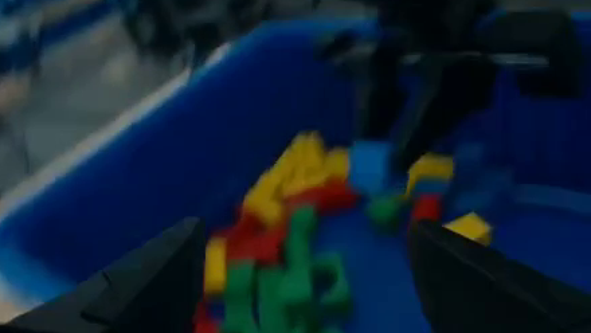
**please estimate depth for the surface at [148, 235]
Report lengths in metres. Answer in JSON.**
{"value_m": 0.466}

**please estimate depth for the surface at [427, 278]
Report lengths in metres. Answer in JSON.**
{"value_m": 0.100}

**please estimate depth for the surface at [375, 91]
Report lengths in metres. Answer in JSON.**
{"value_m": 0.316}

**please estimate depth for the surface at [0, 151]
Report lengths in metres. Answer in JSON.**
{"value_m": 2.212}

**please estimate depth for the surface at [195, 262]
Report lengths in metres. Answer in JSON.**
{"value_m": 0.092}

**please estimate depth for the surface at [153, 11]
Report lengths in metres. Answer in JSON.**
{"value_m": 3.533}

